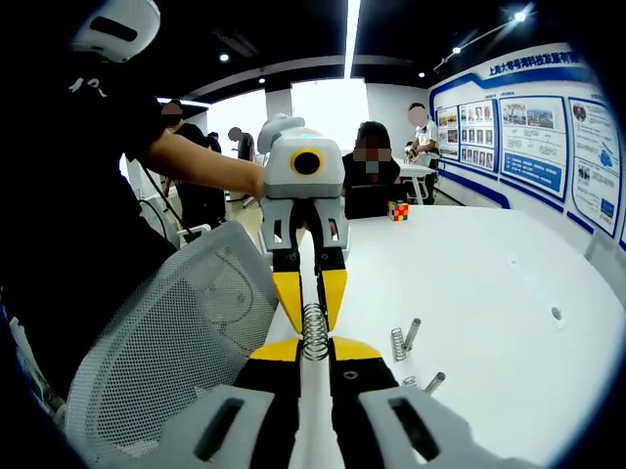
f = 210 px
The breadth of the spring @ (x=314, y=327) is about 16 mm.
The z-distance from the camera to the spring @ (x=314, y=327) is 127 mm.
